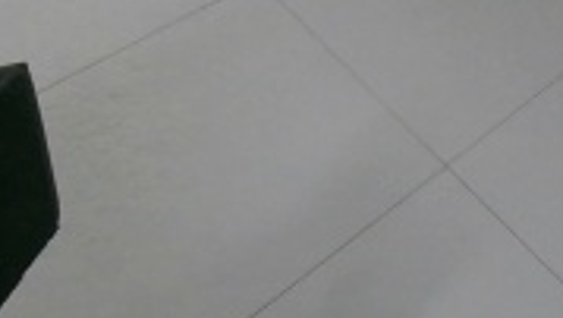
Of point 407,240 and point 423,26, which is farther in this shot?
point 423,26

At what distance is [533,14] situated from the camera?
23.9 cm

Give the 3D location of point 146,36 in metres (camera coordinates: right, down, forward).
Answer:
(-0.043, -0.039, 0.222)

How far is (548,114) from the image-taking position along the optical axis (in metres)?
0.217

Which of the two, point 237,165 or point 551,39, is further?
point 551,39

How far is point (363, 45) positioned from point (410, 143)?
1.56 inches

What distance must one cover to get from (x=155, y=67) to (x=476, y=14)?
0.112 meters

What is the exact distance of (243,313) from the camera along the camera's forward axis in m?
0.178

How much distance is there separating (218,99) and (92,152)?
1.57 inches

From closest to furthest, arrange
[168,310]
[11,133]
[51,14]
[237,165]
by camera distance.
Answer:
[11,133], [168,310], [237,165], [51,14]

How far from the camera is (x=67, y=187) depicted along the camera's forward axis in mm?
194

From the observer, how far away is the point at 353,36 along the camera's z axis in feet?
0.749

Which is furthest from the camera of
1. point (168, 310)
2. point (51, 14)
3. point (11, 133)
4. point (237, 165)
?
point (51, 14)

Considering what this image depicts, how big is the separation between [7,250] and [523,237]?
152mm

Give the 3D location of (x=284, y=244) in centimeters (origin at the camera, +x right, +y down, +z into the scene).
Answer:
(0.1, 2.3, 18.9)

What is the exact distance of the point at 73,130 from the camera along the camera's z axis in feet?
0.665

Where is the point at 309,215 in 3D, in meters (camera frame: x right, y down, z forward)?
(0.008, 0.016, 0.194)

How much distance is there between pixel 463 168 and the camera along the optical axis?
0.205 m

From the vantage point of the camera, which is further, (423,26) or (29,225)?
(423,26)

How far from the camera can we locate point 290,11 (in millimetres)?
232

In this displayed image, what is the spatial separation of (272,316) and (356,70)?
8.6cm

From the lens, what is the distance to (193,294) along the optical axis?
7.09 inches

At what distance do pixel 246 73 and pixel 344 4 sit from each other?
0.046 metres
